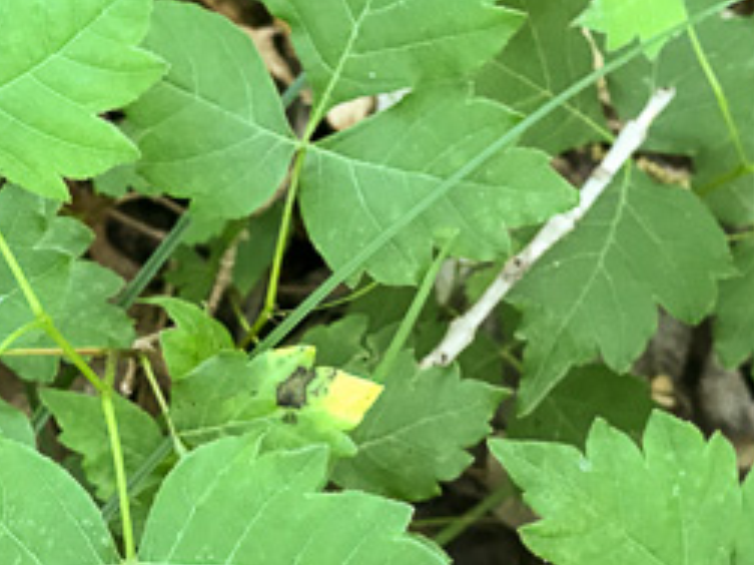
> How long is the white dried stick at column 551, row 232 at its longest point?
A: 31.1 cm B: 65.5 cm C: 7.0 cm D: 14.8 cm
C: 7.0 cm
> What width must the gripper clear to close on the white dried stick at column 551, row 232?
0.5 cm
